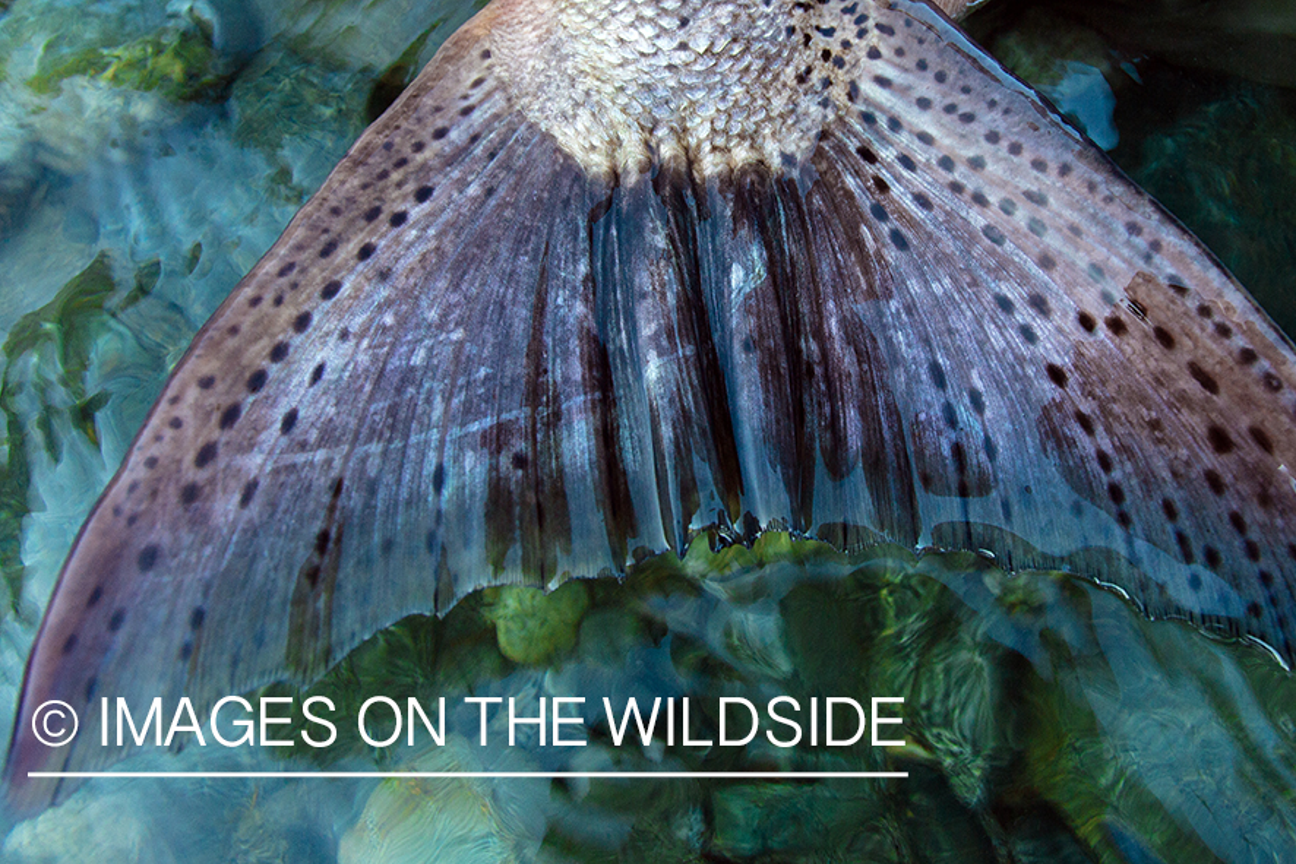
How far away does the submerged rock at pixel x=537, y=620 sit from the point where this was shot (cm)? About 34 cm
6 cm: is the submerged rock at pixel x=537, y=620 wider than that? No
